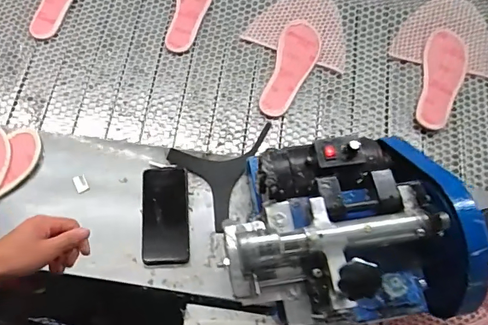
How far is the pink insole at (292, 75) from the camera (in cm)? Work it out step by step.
Edges: (304, 20), (272, 118)
Real span ≈ 20.4 cm
Span in pixels = sqrt((304 - 272)^2 + (118 - 20)^2) = 103 px
Focal length ≈ 420 px
Distance = focal length * real span / span in pixels = 420 * 20.4 / 103 = 83.2 cm
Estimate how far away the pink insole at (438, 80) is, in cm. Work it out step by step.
Edges: (448, 30), (435, 131)
Real span ≈ 19.7 cm
Span in pixels = sqrt((448 - 435)^2 + (131 - 30)^2) = 102 px
Distance = focal length * real span / span in pixels = 420 * 19.7 / 102 = 81.1 cm
